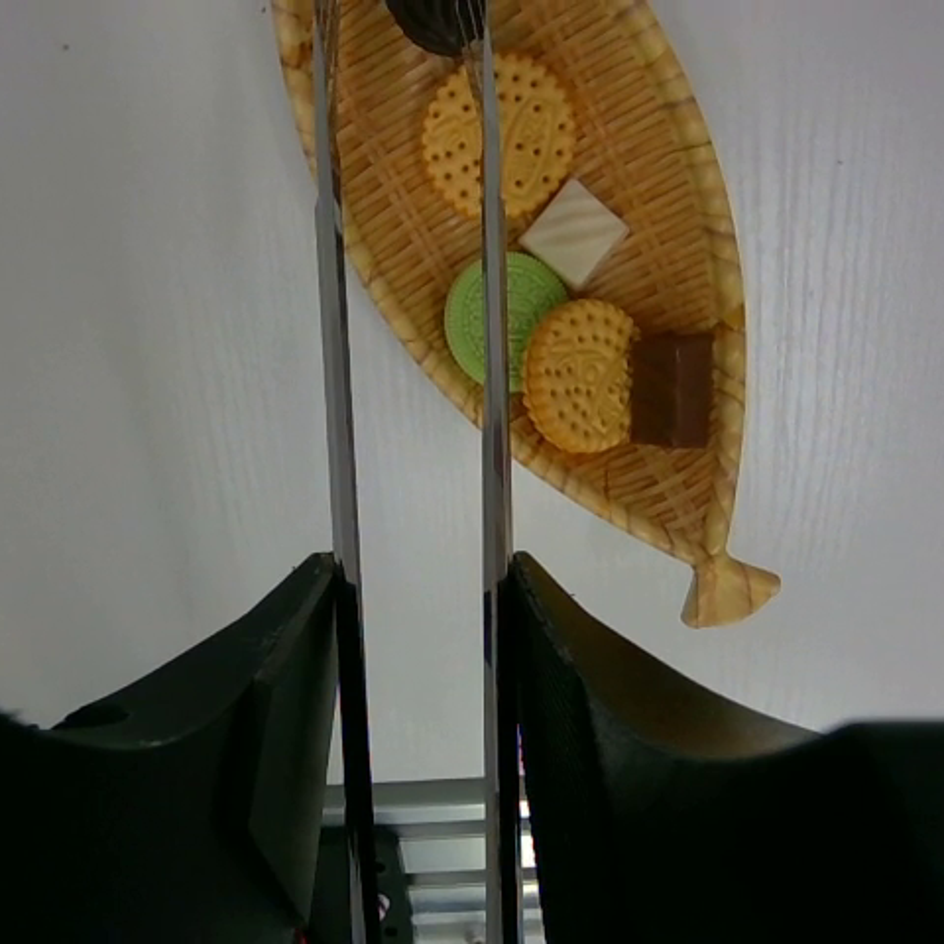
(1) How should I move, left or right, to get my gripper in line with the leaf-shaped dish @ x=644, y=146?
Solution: Aligning the TCP with the leaf-shaped dish @ x=644, y=146 requires a shift to the right.
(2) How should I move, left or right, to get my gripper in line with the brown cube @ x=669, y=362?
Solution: Aligning the TCP with the brown cube @ x=669, y=362 requires a shift to the right.
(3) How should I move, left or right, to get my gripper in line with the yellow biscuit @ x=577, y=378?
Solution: Aligning the TCP with the yellow biscuit @ x=577, y=378 requires a shift to the right.
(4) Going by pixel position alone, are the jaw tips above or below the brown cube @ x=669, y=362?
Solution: In the image, the jaw tips are below the brown cube @ x=669, y=362.
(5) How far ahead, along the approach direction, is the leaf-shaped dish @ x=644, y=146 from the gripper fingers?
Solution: To be level with the leaf-shaped dish @ x=644, y=146, the gripper must still advance 5.6 in.
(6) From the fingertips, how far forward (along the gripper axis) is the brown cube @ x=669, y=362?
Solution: The fingertips would draw even with the brown cube @ x=669, y=362 after a forward move of 3.9 in.
